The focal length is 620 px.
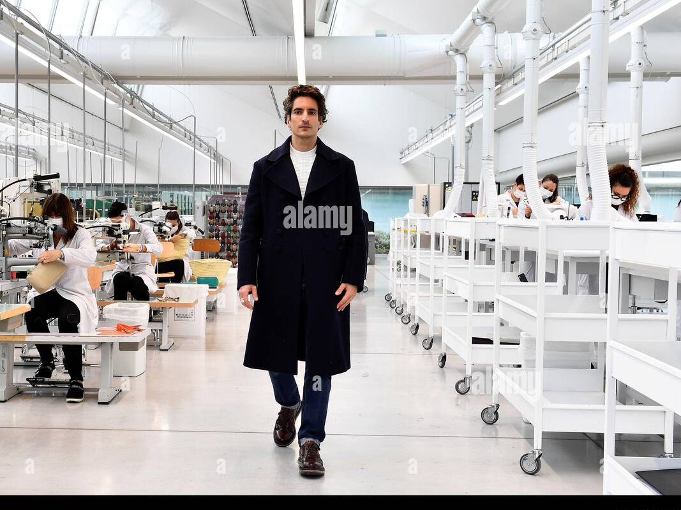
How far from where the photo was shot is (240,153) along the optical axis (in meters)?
18.8

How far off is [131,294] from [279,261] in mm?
3756

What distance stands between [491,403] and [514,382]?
495 millimetres

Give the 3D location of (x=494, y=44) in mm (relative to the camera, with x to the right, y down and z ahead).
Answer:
(1357, -1859, 5489)

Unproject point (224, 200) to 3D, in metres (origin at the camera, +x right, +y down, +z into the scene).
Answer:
(-2.23, -1.05, 11.81)

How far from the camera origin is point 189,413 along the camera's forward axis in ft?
12.2

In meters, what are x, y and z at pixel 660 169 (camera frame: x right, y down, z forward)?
(5.40, -1.44, 10.61)

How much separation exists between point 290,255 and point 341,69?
635 cm

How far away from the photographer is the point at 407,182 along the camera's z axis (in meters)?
18.9

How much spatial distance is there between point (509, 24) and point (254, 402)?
7451 millimetres

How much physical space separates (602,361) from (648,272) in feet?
2.22

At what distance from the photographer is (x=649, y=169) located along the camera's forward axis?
10.5 meters

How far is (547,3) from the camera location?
7995 mm

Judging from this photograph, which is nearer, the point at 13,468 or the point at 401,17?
the point at 13,468

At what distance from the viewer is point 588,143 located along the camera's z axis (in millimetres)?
3139

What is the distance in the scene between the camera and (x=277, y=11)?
9.11 m

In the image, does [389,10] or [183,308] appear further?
[389,10]

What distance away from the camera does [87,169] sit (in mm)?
20447

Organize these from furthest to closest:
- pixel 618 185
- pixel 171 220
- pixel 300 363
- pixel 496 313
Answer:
pixel 171 220 > pixel 300 363 > pixel 618 185 > pixel 496 313

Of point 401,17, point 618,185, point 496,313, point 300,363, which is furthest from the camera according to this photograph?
point 401,17

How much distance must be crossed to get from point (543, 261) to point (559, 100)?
32.2ft

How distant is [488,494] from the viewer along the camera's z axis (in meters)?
2.69

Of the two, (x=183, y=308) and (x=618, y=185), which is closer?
(x=618, y=185)
